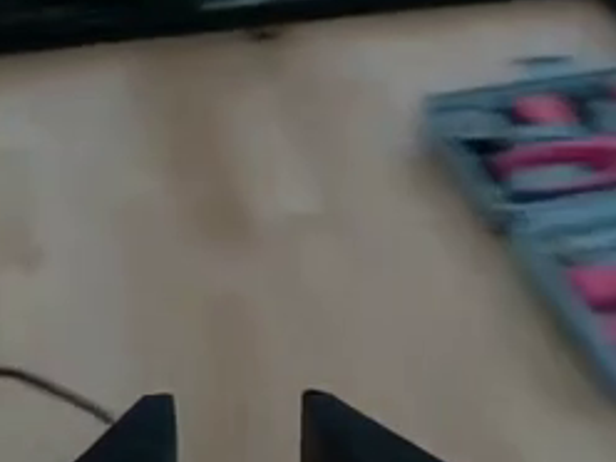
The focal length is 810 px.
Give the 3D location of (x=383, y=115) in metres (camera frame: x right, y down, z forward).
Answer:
(0.049, -0.079, 0.583)

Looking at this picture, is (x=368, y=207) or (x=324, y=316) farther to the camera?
(x=368, y=207)

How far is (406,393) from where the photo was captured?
0.41 m

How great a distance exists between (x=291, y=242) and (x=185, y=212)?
2.69 inches

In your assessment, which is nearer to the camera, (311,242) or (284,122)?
(311,242)

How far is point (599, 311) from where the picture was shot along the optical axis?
439 millimetres

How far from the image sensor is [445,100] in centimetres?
56.4

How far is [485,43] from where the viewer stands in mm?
664

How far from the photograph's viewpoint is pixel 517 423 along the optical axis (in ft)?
1.32

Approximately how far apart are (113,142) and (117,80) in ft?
0.24

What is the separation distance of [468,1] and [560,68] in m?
0.14

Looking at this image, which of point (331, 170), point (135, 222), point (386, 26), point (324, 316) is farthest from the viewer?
point (386, 26)

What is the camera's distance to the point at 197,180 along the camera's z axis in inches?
20.35

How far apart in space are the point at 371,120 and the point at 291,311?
0.620 ft

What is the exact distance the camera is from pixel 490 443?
392 mm

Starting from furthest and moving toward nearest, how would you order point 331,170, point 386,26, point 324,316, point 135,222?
point 386,26
point 331,170
point 135,222
point 324,316

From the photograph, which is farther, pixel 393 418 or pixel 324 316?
pixel 324 316

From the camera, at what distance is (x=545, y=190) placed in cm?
50.6

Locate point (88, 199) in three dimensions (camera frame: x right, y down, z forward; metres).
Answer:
(-0.138, -0.020, 0.494)

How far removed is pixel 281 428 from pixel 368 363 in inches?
2.42

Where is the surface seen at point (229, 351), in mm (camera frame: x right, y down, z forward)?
(-42, 63, 416)

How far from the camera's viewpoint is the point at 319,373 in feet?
1.35
